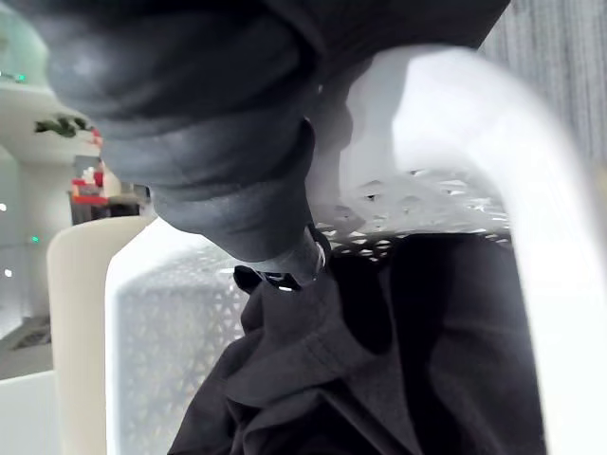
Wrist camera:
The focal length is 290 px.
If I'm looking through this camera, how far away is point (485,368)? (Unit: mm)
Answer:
around 122 millimetres
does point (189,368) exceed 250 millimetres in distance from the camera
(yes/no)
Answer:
no
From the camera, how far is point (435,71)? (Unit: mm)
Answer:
around 72 millimetres
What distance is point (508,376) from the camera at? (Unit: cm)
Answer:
around 11.9 centimetres
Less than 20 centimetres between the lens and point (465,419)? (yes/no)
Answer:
yes
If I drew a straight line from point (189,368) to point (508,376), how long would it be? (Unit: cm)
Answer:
around 18.5 centimetres
